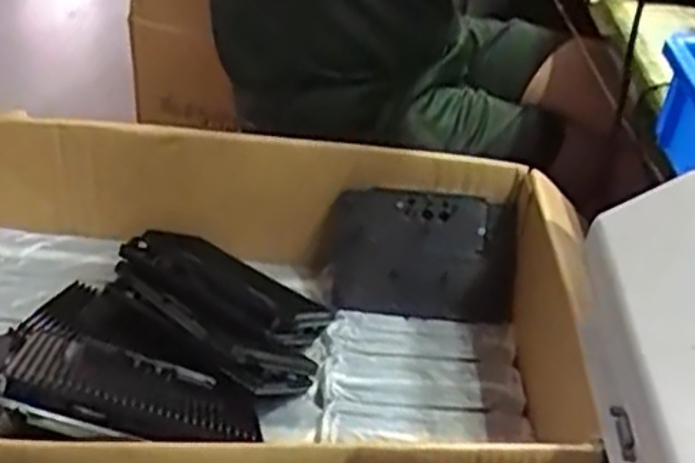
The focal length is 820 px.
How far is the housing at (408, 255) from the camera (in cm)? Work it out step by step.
Opposite edges: (322, 244), (515, 262)
Physical size ≈ 21.9 cm
Apparent size = √((515 − 322)² + (262 − 244)²) = 194 px
Depth = focal length × physical size ÷ apparent size = 820 × 21.9 ÷ 194 = 92.6 cm
